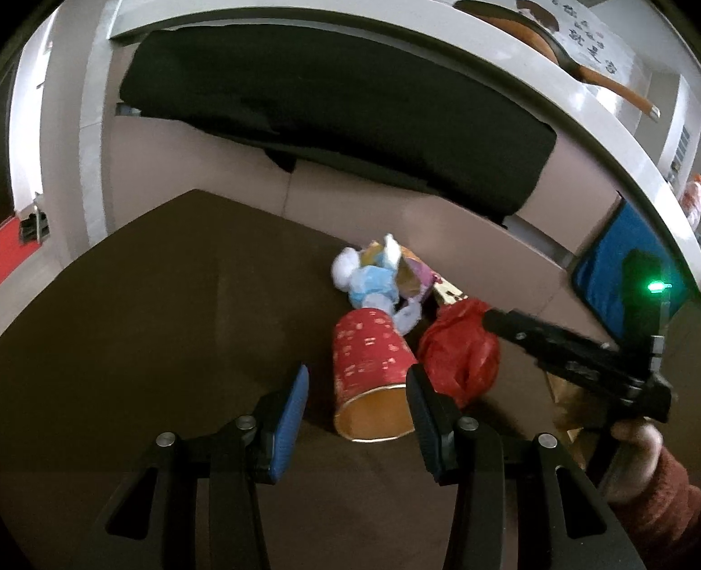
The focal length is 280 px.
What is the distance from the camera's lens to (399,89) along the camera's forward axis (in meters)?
0.25

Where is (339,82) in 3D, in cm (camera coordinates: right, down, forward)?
(-1.3, -22.8, 25.1)

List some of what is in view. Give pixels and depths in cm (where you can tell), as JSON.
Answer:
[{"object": "crumpled red plastic bag", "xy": [458, 354], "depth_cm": 20.1}, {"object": "black cloth", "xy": [336, 108], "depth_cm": 26.8}, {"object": "blue cushion", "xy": [608, 253]}, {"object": "red paper cup", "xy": [370, 375], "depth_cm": 15.1}, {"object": "dark brown table", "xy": [151, 316], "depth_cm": 18.6}]

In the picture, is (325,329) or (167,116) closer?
(325,329)

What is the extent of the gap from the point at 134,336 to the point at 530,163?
0.44 metres

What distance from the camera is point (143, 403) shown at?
13.4cm

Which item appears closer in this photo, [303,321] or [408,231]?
[303,321]

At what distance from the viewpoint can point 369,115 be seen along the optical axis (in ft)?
0.88

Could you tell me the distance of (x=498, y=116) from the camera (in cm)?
24.2

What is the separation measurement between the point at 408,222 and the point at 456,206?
67 millimetres

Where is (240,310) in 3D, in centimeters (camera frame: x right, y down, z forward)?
(-9.6, 2.2, 22.8)

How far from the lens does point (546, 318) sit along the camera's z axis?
38.3 cm

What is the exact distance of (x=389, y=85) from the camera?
9.70 inches

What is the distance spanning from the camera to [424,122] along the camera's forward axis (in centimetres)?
26.3

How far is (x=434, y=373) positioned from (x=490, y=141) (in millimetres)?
259

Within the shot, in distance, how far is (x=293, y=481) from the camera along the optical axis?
0.446ft

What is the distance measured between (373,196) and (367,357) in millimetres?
243

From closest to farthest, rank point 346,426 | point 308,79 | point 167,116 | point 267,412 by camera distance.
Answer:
point 267,412 < point 346,426 < point 308,79 < point 167,116
